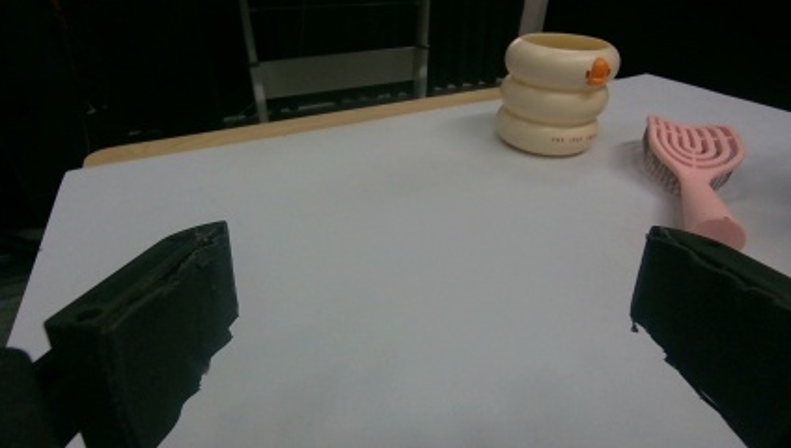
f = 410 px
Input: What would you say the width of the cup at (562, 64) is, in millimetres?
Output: 98 mm
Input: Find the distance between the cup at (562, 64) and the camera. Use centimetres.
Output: 34.9 cm
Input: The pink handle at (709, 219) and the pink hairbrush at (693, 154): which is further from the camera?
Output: The pink hairbrush
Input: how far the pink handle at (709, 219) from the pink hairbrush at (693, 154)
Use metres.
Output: 0.115 m
